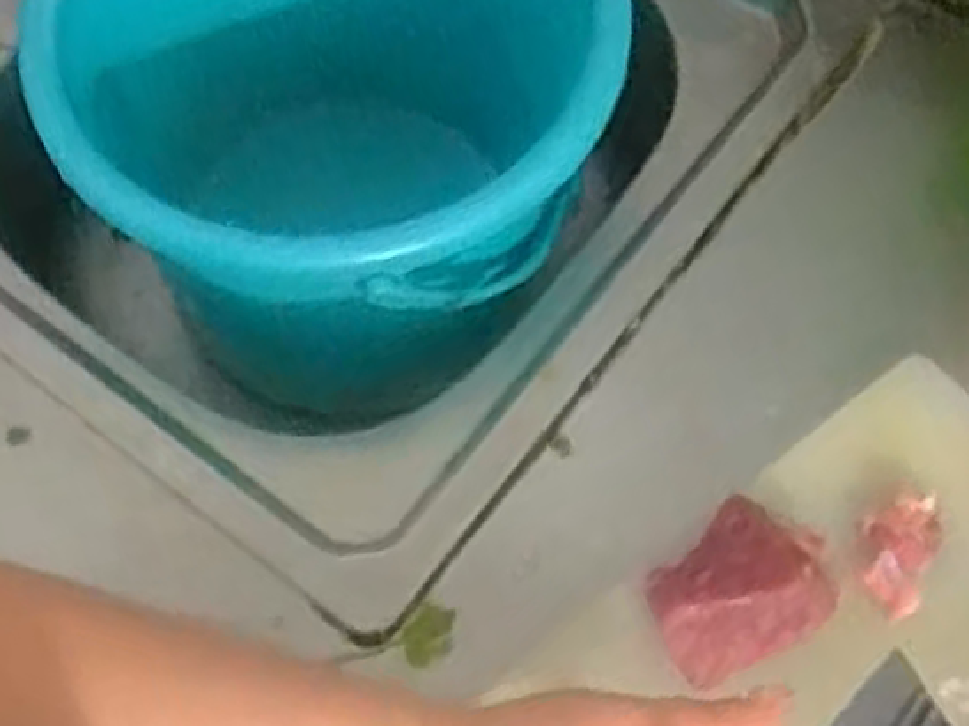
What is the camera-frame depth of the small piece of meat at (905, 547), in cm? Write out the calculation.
Opposite edges: (927, 493), (883, 614)
True size across the view ≈ 5.5 cm
Size in the image = √((927 − 883)² + (614 − 493)²) = 129 px
Focal length ≈ 1320 px
Depth = focal length × true size / size in the image = 1320 × 5.5 / 129 = 56.3 cm
